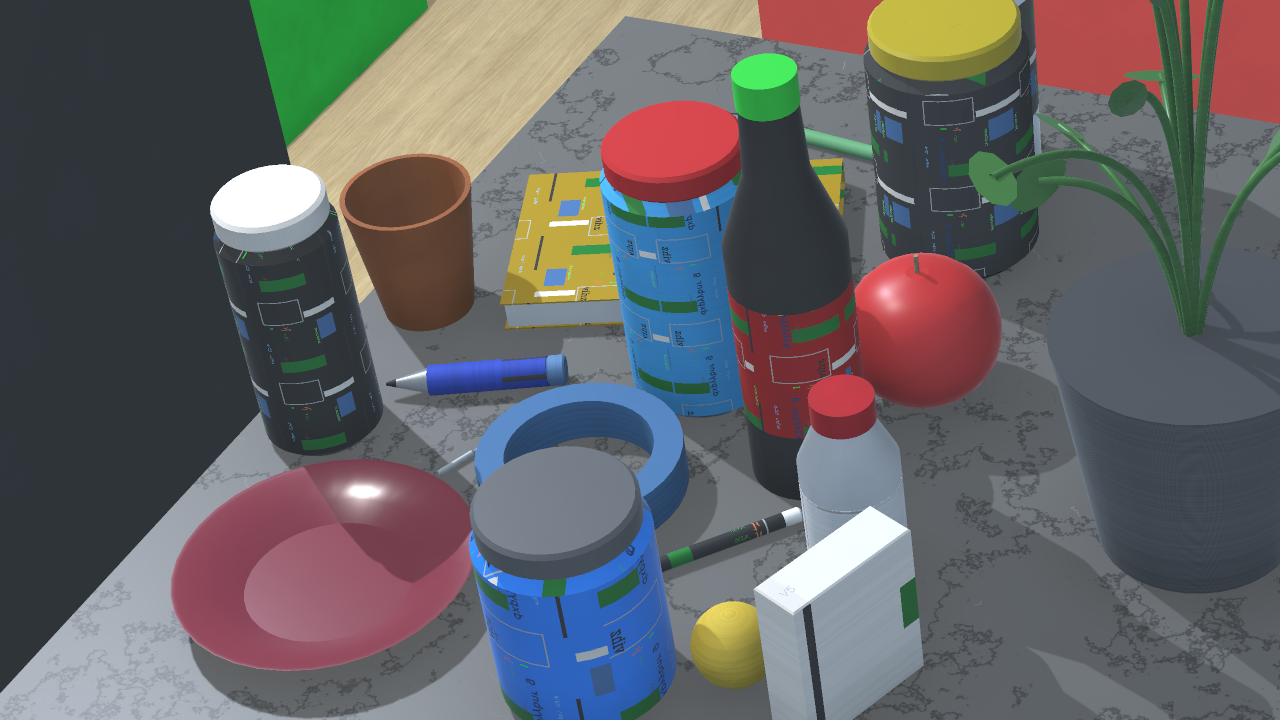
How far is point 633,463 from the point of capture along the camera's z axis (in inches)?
55.74

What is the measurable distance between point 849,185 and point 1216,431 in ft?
1.382

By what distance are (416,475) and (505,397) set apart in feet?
0.291

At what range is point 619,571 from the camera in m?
1.215

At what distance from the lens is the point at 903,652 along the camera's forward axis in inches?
49.57

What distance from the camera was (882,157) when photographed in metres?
1.470

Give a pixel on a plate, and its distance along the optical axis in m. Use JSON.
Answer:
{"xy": [323, 565], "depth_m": 1.379}

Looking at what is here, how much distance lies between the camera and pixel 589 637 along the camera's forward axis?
1226 mm

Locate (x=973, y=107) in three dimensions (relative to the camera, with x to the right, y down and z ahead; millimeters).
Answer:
(170, -129, 1424)

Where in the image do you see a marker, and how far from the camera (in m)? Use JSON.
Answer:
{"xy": [487, 375], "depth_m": 1.467}

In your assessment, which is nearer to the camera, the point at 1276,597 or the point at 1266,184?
the point at 1276,597

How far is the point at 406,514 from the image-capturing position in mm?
1393

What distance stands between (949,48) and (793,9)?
538mm

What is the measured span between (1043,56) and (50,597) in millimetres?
758

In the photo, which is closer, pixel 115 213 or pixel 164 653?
pixel 164 653

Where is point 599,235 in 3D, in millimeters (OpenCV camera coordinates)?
(-22, -69, 1547)

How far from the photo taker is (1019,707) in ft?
4.091

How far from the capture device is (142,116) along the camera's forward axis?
185.9 cm

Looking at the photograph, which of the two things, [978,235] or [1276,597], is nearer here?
[1276,597]
